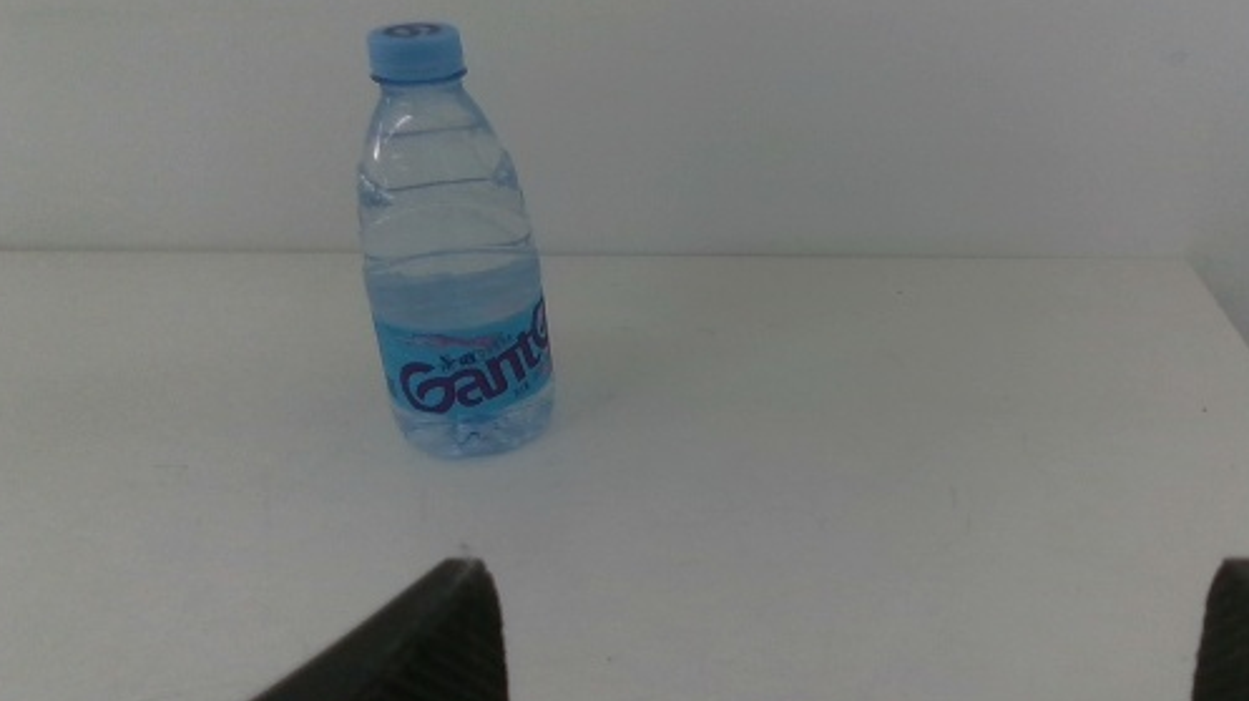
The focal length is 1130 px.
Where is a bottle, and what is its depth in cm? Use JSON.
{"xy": [448, 239], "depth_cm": 42.0}
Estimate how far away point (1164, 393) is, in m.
0.51
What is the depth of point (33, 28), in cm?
59.2
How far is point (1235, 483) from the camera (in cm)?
44.9
